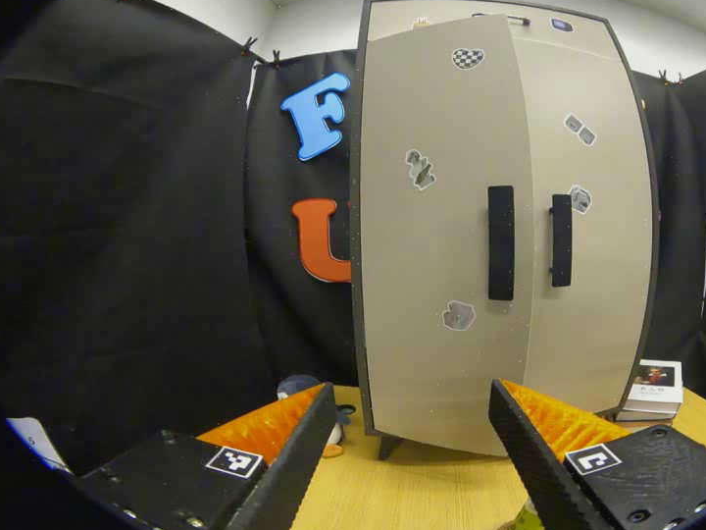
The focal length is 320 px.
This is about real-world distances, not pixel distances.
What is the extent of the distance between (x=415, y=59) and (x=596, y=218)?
1.270 feet

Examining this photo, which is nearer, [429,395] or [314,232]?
[429,395]

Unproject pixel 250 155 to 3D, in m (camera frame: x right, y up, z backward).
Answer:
(-0.388, 0.436, -1.036)

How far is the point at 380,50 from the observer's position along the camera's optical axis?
0.408 metres

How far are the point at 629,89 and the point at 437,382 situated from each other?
63.7 cm

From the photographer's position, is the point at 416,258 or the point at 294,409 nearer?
the point at 294,409

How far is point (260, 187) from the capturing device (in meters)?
1.055

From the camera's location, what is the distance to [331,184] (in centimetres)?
103.8

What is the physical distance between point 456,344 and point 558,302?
0.514 ft

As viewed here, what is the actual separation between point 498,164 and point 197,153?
84.5cm

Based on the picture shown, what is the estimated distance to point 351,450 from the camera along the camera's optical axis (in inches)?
22.73

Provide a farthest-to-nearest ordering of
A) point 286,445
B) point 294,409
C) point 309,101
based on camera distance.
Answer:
point 309,101, point 294,409, point 286,445

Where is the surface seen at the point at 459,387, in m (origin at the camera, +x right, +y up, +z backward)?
(0.141, -0.198, -0.391)

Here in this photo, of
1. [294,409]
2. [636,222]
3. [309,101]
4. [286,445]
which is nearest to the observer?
[286,445]

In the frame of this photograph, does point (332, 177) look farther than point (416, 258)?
Yes

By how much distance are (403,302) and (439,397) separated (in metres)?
0.172

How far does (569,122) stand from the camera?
31.9 cm

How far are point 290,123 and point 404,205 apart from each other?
856mm

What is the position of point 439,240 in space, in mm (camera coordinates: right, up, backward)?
(111, 35, -390)

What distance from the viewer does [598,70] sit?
0.295 metres

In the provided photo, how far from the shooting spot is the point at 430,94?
37.4cm

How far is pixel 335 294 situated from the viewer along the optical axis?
3.522 feet

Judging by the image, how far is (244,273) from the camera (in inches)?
41.17
